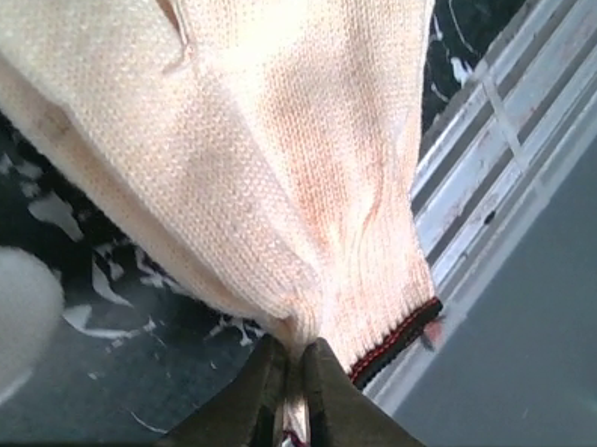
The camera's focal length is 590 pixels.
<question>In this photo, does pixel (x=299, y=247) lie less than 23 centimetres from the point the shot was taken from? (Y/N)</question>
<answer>Y.</answer>
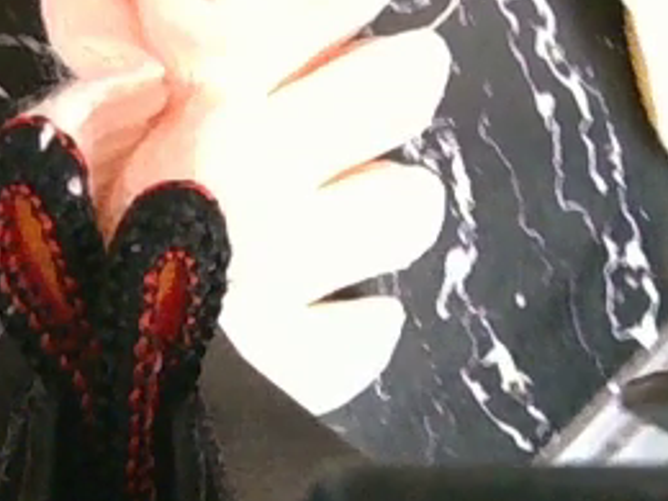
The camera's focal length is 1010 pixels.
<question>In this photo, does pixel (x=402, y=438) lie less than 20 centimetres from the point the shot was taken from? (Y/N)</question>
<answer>N.</answer>
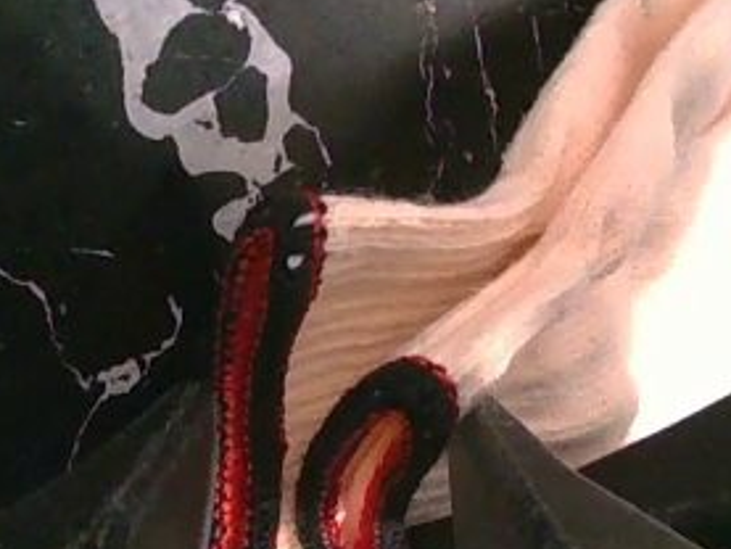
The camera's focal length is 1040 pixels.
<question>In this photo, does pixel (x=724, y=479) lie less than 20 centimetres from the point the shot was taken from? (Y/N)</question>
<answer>Y.</answer>
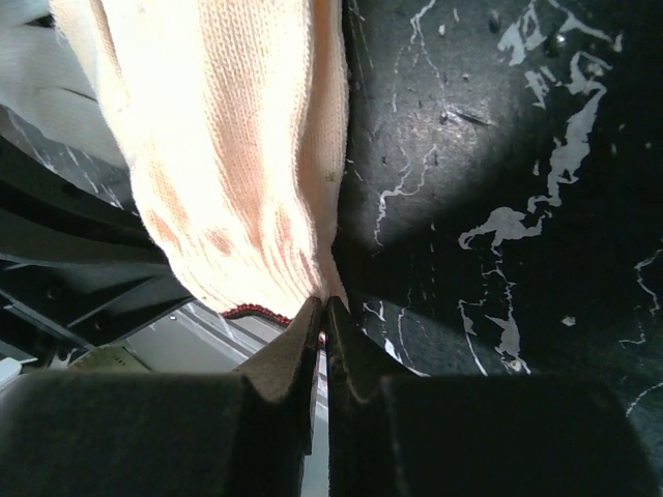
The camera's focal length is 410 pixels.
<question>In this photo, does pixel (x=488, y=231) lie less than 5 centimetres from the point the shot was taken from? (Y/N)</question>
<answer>N.</answer>
